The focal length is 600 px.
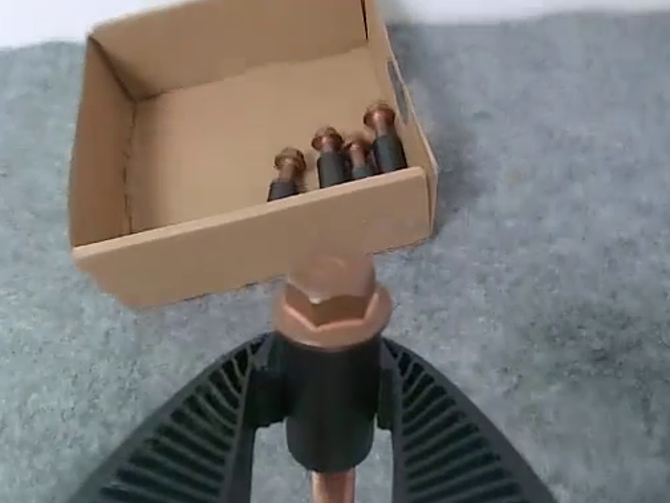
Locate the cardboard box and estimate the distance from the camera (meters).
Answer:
[260, 243], 0.330 meters

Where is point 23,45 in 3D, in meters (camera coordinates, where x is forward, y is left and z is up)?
(0.518, 0.262, 0.173)

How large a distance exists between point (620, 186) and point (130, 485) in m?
0.341

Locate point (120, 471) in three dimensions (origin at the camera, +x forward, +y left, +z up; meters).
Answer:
(0.089, 0.031, -0.032)

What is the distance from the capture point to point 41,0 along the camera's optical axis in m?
0.479

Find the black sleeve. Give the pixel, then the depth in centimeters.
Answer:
(328, 412), 12.1 centimeters

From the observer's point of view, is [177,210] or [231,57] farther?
[231,57]

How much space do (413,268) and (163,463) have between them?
0.267 metres

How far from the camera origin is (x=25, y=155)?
1.466 feet

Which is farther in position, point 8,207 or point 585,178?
point 8,207

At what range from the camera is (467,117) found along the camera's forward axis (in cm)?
40.1

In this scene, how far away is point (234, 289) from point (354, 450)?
0.786 feet

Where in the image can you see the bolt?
(332,312)

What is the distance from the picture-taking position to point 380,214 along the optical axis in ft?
1.053

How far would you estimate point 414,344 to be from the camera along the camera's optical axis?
325 mm

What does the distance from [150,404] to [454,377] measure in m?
0.165

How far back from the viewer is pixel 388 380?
12.0cm

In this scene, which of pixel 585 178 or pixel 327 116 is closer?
pixel 585 178

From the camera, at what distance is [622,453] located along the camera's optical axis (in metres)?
0.279

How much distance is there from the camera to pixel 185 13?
0.418 meters
